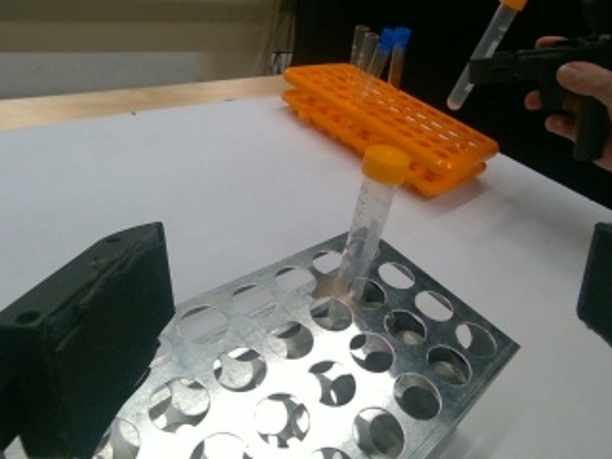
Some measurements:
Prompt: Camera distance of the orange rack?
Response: About 44.7cm from the camera.

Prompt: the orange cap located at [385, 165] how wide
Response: Best guess: 2.0cm.

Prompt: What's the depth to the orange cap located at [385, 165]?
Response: Maybe 18.3cm.

